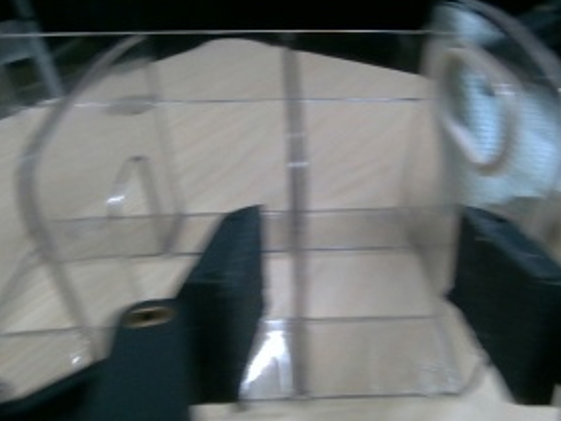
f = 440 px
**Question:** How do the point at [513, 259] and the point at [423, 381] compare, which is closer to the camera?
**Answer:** the point at [513, 259]

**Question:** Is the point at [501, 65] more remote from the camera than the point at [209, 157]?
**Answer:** no

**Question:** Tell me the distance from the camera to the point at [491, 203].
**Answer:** approx. 20.6 cm

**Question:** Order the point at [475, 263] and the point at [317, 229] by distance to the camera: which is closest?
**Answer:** the point at [475, 263]

